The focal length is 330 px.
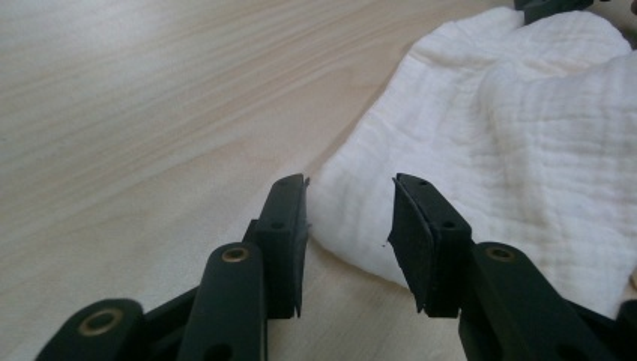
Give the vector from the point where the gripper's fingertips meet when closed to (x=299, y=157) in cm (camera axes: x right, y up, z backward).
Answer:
(-1.8, 1.8, -2.8)

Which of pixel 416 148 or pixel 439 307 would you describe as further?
pixel 416 148

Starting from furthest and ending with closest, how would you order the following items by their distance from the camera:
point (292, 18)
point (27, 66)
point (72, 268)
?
point (292, 18) → point (27, 66) → point (72, 268)

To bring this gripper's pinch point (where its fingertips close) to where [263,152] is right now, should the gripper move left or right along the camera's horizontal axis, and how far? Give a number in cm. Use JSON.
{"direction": "left", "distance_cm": 3.3}

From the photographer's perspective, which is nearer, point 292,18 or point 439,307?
point 439,307

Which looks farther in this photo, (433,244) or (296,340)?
(296,340)

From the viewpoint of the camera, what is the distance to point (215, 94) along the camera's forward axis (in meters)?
0.15

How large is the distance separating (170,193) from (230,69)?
0.07 m

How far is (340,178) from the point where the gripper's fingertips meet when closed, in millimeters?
12

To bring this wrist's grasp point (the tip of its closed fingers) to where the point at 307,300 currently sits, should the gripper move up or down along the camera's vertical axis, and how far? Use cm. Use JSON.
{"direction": "down", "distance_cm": 3.4}

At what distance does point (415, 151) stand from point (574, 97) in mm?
71

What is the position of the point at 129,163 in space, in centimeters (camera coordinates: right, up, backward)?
(-7.1, 0.7, -12.2)

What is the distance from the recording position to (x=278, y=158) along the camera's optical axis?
139mm

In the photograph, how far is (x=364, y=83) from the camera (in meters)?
0.17

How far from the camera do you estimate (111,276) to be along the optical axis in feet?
0.34

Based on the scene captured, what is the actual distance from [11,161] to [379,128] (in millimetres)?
144

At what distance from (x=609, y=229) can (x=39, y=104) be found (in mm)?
228

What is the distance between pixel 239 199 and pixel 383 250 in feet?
0.19

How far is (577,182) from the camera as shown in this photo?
0.13m

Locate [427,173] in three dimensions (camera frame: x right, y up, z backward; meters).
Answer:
(0.051, 0.003, -0.154)

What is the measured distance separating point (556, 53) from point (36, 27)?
272 mm

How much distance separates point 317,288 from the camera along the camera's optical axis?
0.12 m

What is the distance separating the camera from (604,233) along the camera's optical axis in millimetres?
129

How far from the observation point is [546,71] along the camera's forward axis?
192mm

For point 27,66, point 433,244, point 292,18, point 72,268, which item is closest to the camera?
point 433,244

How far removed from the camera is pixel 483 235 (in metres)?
0.14

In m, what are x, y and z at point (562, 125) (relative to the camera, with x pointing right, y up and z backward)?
(0.106, 0.024, -0.140)
